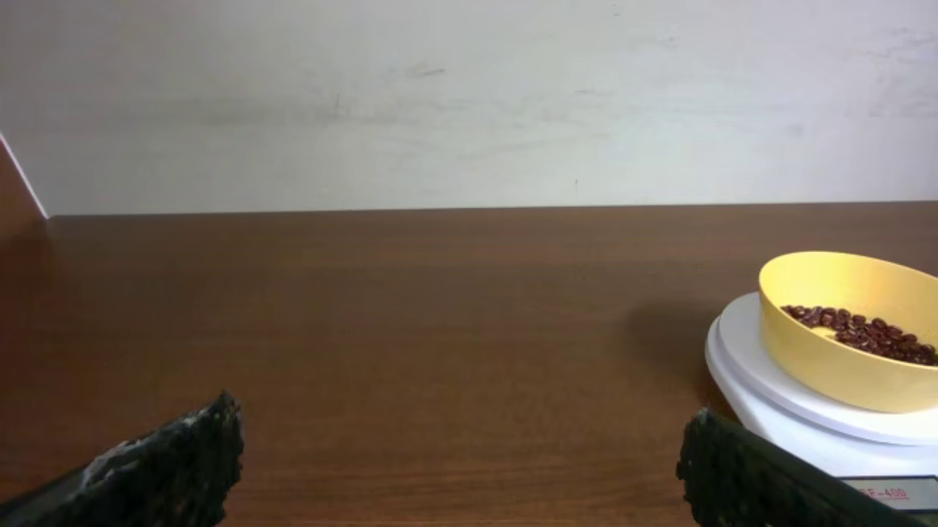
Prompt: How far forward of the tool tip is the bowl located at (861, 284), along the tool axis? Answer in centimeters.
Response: 21.4 cm

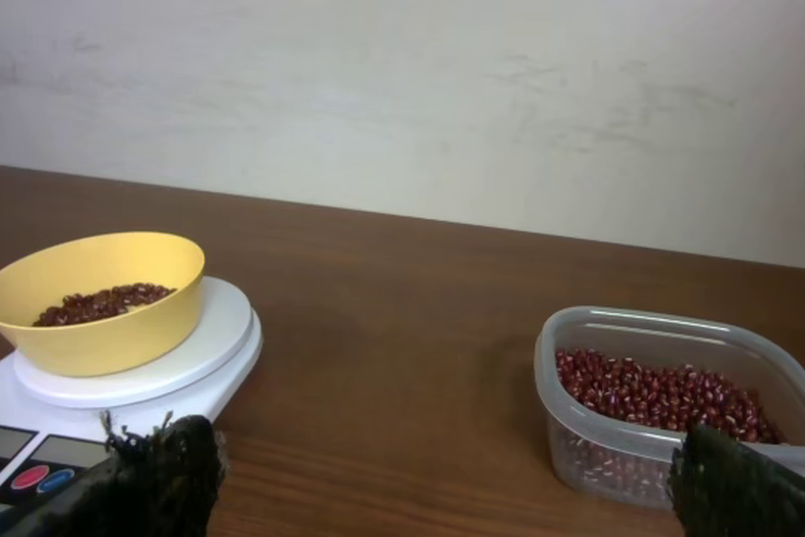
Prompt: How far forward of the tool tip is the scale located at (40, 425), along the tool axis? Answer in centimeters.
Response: 13.7 cm

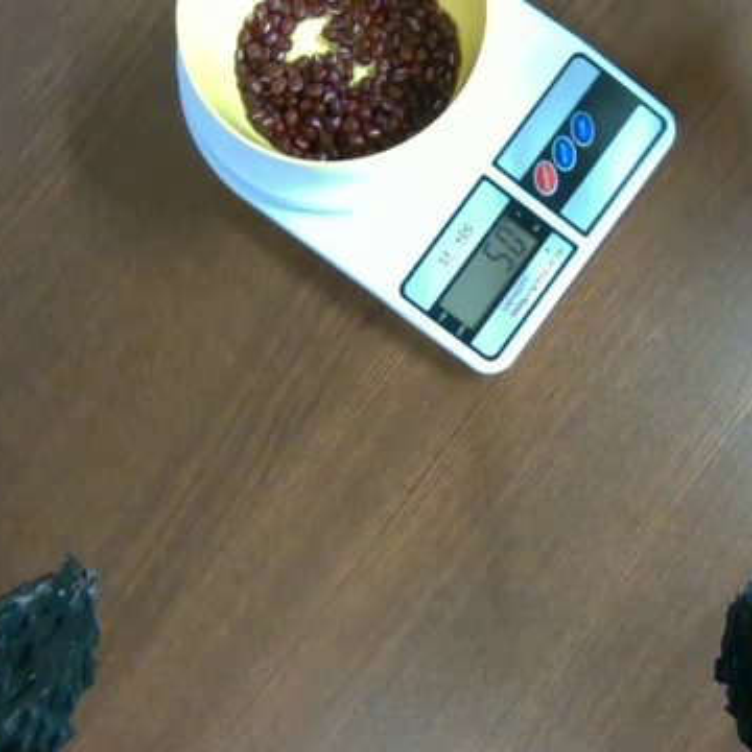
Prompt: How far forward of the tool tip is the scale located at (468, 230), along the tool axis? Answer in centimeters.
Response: 23.8 cm

